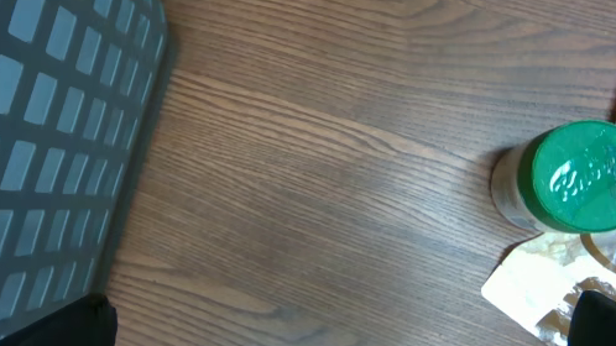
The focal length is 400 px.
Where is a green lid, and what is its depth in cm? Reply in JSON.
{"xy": [584, 169], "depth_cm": 22.7}
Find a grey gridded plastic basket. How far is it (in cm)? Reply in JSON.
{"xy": [53, 52], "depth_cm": 20.3}
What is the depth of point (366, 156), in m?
0.327
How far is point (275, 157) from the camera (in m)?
0.335
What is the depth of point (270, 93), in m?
0.342
